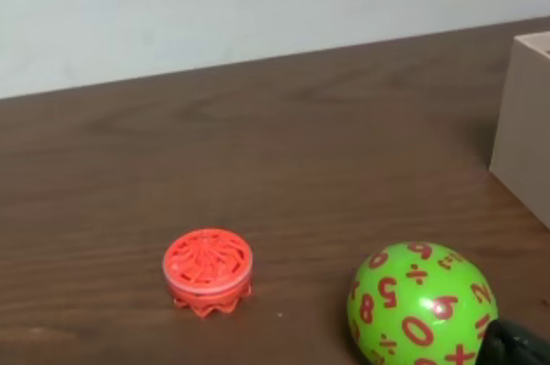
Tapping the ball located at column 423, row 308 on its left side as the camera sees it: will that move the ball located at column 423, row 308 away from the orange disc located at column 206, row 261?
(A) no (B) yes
B
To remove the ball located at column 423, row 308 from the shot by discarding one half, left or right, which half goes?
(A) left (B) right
B
